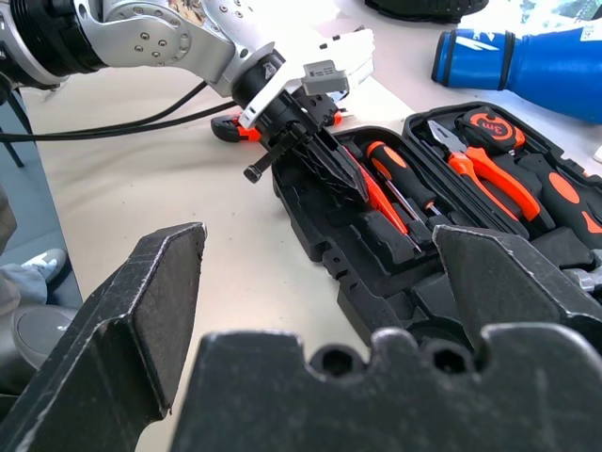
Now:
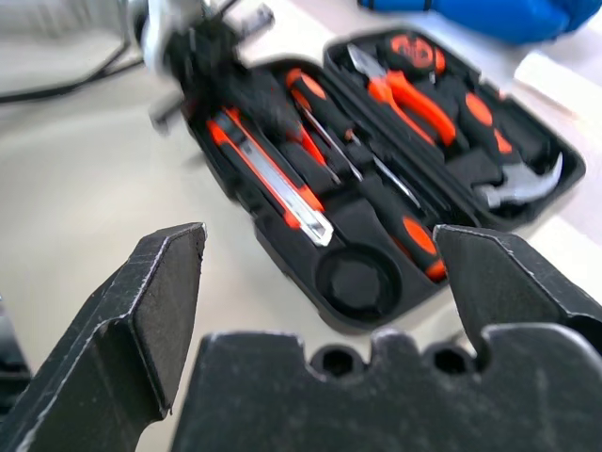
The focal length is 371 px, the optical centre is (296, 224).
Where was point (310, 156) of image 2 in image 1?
[393, 225]
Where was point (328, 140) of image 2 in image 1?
[410, 211]
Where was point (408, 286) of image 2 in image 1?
hidden
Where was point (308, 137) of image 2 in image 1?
[389, 206]
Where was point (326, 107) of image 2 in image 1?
[407, 178]
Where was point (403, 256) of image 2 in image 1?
hidden
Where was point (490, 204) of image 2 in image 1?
[583, 289]
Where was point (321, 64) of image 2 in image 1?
[402, 136]
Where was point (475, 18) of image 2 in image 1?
[555, 97]
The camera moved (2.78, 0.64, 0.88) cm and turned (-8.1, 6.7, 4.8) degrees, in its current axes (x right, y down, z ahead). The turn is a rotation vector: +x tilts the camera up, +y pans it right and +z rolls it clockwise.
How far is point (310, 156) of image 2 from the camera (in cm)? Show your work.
Match in image 1: (393, 225)
Lens distortion: small
Corrected for the turn = (393, 225) rotated by (8.1, -6.7, -4.8) degrees = (346, 167)
Parallax in x = 346 - 310 = 36 px
Pixels from centre = 346 - 296 = 50 px
Depth = (focal length · move right - pixels from centre · move ahead) / parallax = (371 · 2.78 - 50 · 0.88) / 36 = (1031.38 - 44) / 36 = 987.38 / 36 = 27.4 cm
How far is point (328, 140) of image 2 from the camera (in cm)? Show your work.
Match in image 1: (410, 211)
Lens distortion: small
Corrected for the turn = (410, 211) rotated by (8.1, -6.7, -4.8) degrees = (362, 151)
Parallax in x = 362 - 328 = 34 px
Pixels from centre = 362 - 296 = 66 px
Depth = (focal length · move right - pixels from centre · move ahead) / parallax = (371 · 2.78 - 66 · 0.88) / 34 = (1031.38 - 58.08) / 34 = 973.3 / 34 = 28.6 cm
